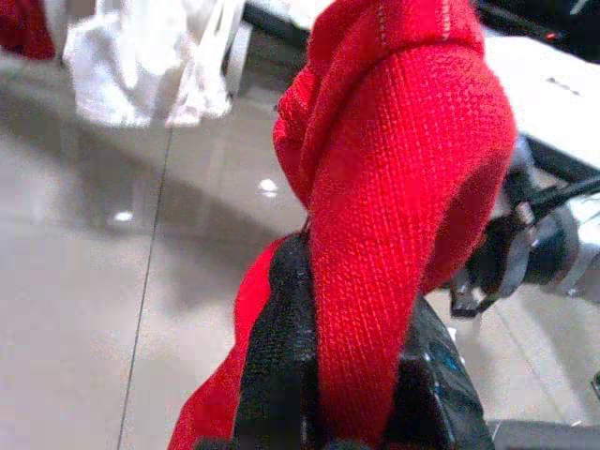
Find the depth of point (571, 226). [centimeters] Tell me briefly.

Around 21.4 cm.

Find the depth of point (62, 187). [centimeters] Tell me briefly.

Around 96.9 cm.

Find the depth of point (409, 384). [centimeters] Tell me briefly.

Around 5.9 cm.

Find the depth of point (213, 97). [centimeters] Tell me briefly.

Around 37.2 cm.

